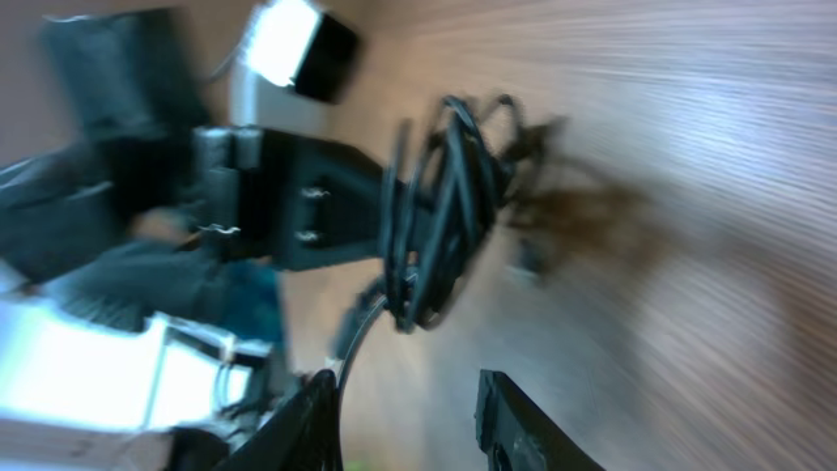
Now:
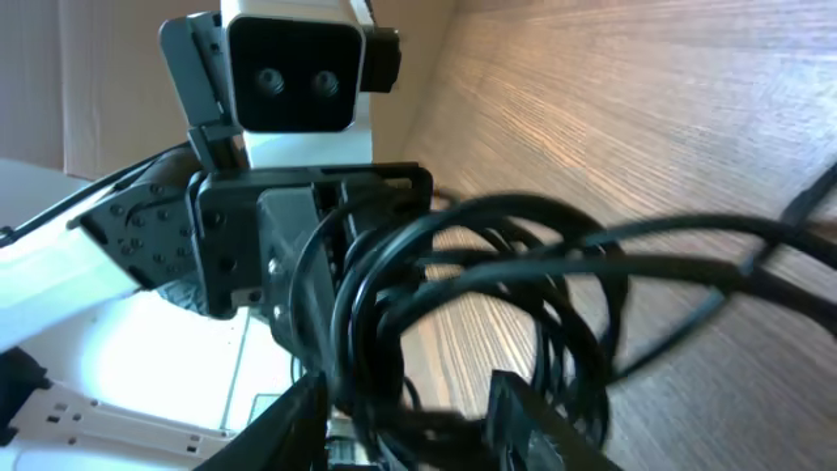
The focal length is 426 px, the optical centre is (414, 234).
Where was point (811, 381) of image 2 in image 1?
[563, 288]
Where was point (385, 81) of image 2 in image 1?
moved
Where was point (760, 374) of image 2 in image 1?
[539, 292]
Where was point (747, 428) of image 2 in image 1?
[532, 334]
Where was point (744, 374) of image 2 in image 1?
[531, 294]
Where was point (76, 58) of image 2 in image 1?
out of view
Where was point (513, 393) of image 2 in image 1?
on the gripper
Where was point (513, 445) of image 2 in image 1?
on the gripper
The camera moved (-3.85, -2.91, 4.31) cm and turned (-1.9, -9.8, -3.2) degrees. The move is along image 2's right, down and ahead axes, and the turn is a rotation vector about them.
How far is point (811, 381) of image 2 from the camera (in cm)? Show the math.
In image 1: (563, 288)
Lens distortion: small
Corrected for the turn = (563, 288) rotated by (1.9, 9.8, 3.2) degrees = (647, 288)
Parallax in x = 647 - 811 = -164 px
Pixels from centre = 647 - 414 = 233 px
Depth = (focal length * move right - pixels from centre * move ahead) / parallax = (426 * (-3.85) - 233 * 4.31) / (-164) = (-1640.1 - 1004.23) / (-164) = -2644.33 / (-164) = 16.1 cm
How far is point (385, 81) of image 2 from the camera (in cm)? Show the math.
In image 1: it moved, so can't triangulate
Depth by eye ≈ 15.7 cm
